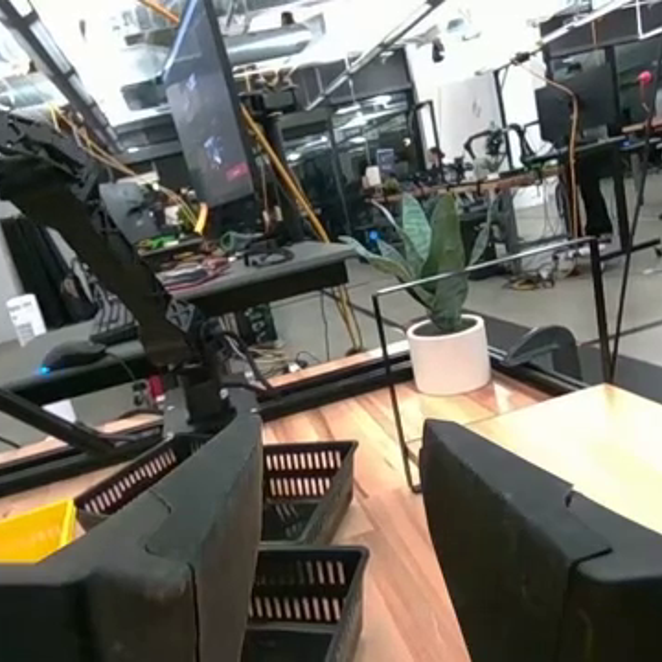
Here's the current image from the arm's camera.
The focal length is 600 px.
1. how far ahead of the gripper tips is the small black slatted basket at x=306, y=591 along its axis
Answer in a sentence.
The along-axis distance from the fingertips to the small black slatted basket at x=306, y=591 works out to 21.5 centimetres.
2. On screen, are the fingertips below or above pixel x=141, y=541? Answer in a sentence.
In the picture, the fingertips are above pixel x=141, y=541.
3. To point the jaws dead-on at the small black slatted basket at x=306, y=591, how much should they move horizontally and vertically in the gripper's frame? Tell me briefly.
The gripper should go 0.3 centimetres left and 24.3 centimetres down.
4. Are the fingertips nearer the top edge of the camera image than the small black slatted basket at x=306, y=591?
Yes.
